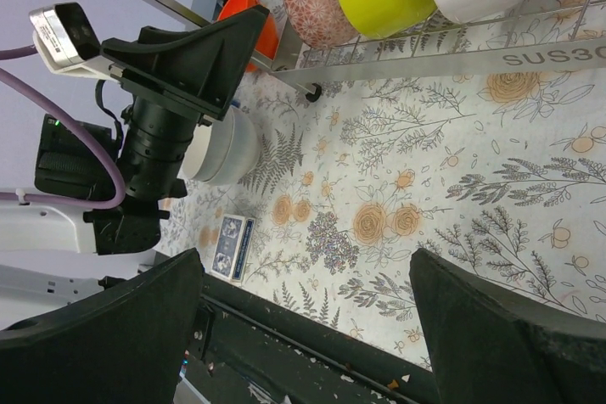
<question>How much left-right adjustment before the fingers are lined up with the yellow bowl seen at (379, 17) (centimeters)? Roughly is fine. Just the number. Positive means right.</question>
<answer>+5</answer>
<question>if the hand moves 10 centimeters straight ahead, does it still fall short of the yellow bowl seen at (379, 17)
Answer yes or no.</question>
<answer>Yes</answer>
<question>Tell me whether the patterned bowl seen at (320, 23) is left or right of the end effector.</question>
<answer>right</answer>
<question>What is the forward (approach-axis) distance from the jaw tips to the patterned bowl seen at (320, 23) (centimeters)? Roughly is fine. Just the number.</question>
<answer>23</answer>
